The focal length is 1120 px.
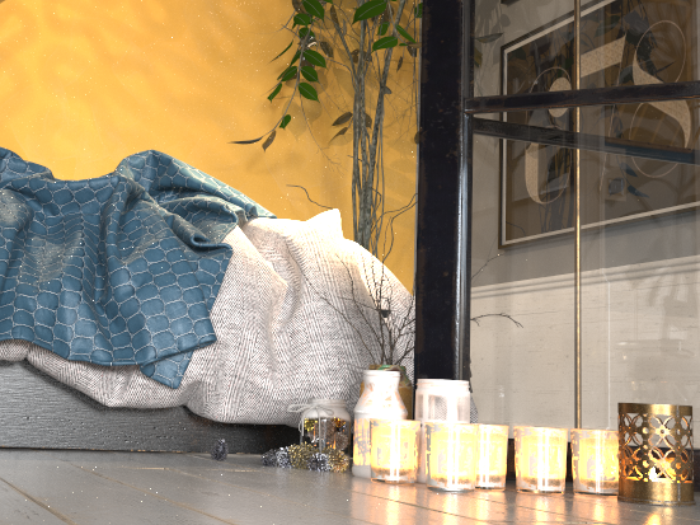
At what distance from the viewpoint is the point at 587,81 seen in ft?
6.47

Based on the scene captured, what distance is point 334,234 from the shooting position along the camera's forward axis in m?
2.54

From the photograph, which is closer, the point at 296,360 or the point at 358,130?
the point at 296,360

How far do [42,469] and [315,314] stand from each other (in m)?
0.78

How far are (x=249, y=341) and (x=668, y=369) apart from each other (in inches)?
31.3

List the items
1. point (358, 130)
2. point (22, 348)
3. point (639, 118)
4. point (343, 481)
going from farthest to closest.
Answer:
point (358, 130), point (22, 348), point (639, 118), point (343, 481)

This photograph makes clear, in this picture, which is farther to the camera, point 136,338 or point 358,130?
point 358,130

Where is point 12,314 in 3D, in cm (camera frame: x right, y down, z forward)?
(-63, 10, 205)

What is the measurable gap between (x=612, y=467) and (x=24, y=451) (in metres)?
1.09

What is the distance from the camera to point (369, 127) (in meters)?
5.01

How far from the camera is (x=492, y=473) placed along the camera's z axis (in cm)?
173

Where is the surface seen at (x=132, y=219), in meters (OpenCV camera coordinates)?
(-0.46, -0.09, 2.34)

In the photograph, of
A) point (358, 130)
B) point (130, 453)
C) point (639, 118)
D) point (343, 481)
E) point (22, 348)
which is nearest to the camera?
point (343, 481)

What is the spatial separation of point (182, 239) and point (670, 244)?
101 centimetres

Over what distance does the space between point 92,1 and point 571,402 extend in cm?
325

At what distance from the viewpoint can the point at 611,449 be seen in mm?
1739

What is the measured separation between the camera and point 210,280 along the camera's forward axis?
224 cm

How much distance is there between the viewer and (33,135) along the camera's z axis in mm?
4373

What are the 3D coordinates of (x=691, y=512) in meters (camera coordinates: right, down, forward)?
(0.45, 0.33, 1.54)

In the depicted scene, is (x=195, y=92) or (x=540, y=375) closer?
(x=540, y=375)

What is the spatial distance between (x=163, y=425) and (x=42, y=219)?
52 cm

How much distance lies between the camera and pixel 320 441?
2.09 meters

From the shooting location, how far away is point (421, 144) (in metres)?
2.05
